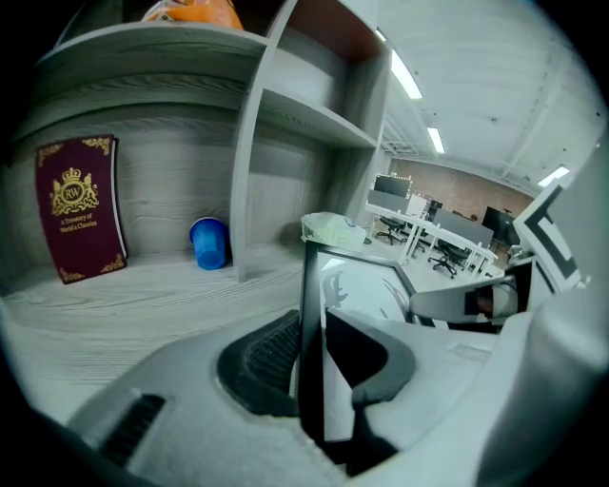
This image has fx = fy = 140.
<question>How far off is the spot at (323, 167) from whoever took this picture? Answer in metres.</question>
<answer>0.352m</answer>
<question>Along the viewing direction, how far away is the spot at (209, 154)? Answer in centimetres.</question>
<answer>20.6cm</answer>
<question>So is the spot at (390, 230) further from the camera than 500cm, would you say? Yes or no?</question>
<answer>no</answer>
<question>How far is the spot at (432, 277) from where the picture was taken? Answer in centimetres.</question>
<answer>185.7cm</answer>
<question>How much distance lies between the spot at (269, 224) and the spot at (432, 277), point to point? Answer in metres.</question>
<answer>2.669m</answer>
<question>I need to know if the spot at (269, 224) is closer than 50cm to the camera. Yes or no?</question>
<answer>yes</answer>
